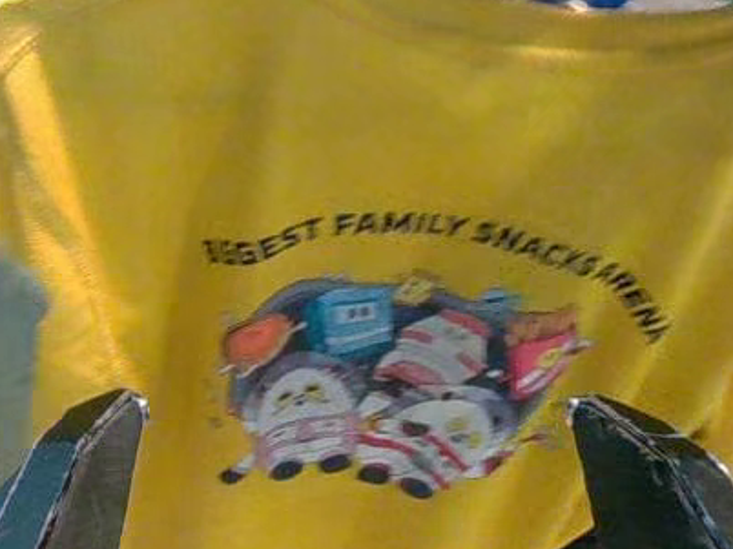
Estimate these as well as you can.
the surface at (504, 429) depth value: 43.0 cm
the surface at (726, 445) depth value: 43.3 cm
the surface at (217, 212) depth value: 32.2 cm
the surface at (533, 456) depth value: 44.7 cm
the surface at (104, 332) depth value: 32.7 cm
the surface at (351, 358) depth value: 39.1 cm
